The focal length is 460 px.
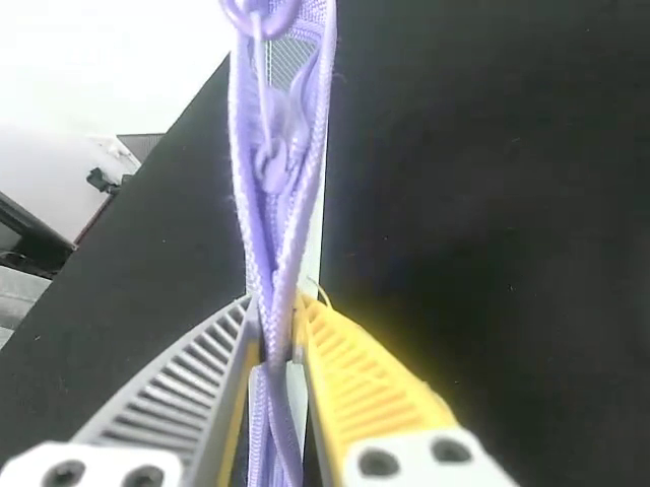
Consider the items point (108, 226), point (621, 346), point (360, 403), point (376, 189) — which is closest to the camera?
point (360, 403)

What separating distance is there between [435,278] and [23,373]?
0.36m

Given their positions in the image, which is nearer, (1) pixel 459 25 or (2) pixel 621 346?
(2) pixel 621 346

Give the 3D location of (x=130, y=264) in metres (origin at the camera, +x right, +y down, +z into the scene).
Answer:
(-0.166, 0.025, 0.420)

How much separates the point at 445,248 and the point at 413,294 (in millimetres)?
37

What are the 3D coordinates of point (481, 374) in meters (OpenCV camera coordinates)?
(0.087, 0.072, 0.241)

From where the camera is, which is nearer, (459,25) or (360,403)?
(360,403)

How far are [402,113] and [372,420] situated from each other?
1.068 ft

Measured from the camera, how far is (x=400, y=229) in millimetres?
314

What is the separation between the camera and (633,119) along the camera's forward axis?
28.2 cm

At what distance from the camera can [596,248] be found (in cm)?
25.1

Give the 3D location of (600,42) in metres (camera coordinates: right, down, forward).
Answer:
(0.202, -0.137, 0.324)

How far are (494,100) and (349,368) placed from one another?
0.980 feet

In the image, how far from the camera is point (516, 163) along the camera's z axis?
303mm

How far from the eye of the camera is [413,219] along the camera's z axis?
0.31m

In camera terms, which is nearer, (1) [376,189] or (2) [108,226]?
(1) [376,189]

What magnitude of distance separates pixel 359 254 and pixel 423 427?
236 mm

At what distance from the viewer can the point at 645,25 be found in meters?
0.31

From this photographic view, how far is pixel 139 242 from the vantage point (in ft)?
1.41

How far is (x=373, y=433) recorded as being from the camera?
0.08 m

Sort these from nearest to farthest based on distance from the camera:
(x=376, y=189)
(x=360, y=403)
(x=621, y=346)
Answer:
(x=360, y=403) → (x=621, y=346) → (x=376, y=189)

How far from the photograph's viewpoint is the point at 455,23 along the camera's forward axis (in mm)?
407

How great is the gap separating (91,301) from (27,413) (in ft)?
0.33
